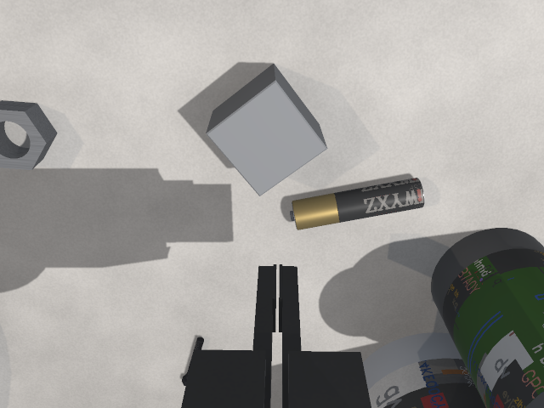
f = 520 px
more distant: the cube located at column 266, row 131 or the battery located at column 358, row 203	The battery
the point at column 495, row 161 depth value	7.1in
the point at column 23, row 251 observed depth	7.5in
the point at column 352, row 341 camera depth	8.4in
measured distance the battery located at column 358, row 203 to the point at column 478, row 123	1.9in
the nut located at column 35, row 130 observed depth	6.3in
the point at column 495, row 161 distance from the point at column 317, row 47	2.9in
